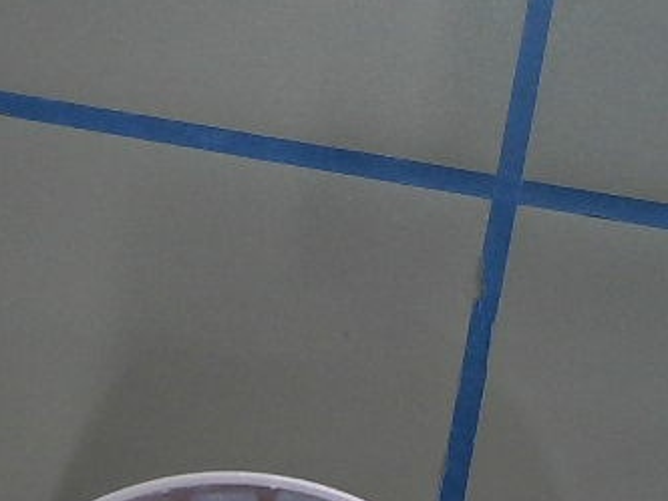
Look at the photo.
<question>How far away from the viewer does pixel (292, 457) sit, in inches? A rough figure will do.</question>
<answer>Approx. 14 in.</answer>
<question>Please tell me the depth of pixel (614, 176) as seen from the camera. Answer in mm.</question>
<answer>Approx. 363 mm.</answer>
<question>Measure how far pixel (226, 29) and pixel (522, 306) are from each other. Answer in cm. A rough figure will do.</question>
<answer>Approx. 17 cm.</answer>
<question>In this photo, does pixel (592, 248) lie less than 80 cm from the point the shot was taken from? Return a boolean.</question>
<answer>True</answer>
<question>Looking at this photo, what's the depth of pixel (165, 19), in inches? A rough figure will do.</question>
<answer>Approx. 15 in.</answer>
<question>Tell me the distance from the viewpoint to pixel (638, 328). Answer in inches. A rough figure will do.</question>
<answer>Approx. 14 in.</answer>
